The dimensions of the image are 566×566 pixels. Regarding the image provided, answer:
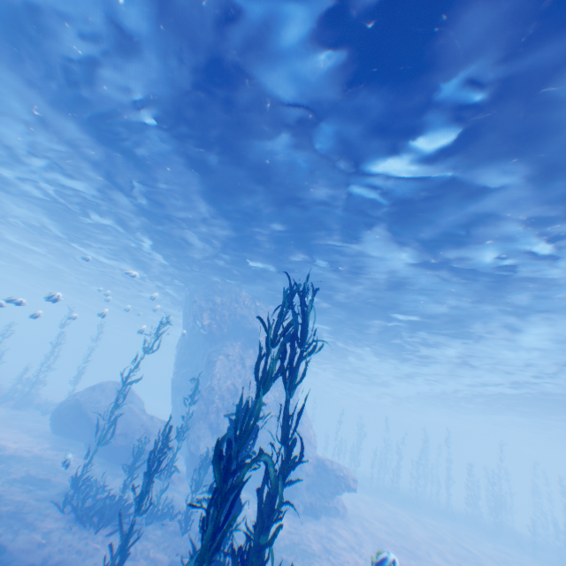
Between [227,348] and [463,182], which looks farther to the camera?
[227,348]

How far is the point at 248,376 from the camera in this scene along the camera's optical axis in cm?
2012

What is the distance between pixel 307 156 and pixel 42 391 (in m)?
40.8

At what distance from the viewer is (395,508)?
26.6 m

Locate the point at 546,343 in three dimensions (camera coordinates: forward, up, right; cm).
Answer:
(1692, -362, 1578)

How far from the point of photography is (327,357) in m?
35.8

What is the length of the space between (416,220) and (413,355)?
1854 cm

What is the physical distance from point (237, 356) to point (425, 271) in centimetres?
1344

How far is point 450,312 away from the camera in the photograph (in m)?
16.7

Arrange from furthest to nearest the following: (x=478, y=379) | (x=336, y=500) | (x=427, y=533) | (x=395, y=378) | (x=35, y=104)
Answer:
(x=395, y=378)
(x=478, y=379)
(x=427, y=533)
(x=336, y=500)
(x=35, y=104)

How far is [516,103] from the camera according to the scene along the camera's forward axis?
6703mm

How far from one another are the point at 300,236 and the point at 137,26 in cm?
912

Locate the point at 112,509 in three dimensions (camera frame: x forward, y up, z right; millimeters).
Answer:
(10328, -8279, -6213)

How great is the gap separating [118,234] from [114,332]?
71369mm

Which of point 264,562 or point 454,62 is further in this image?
point 454,62

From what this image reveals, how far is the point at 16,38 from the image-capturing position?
28.2ft

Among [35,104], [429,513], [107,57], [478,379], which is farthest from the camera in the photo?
[429,513]

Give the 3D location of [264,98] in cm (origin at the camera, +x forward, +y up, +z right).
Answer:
(820, 534, -53)

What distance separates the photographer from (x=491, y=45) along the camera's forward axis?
5910 mm

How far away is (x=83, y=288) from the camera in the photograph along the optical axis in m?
37.9

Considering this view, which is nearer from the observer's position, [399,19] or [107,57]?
[399,19]

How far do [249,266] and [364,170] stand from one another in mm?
10502

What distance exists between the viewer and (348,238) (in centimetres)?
1297
